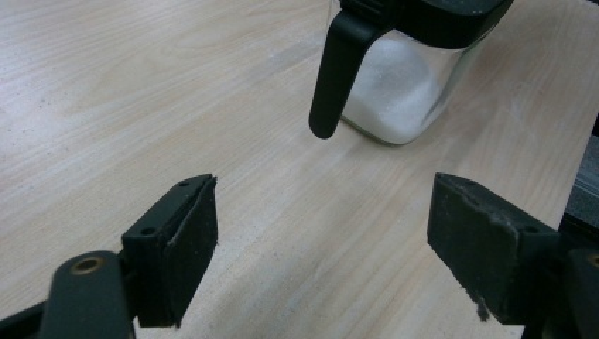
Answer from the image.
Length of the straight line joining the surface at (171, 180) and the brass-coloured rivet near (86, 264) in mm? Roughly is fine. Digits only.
96
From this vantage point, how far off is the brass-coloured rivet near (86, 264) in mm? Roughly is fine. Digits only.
63
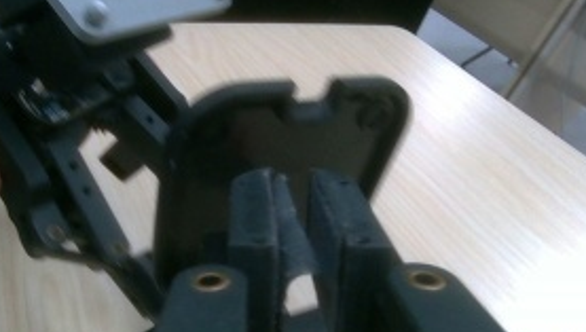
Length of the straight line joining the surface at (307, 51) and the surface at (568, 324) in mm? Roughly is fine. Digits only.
344
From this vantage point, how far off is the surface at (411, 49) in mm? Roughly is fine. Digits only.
603
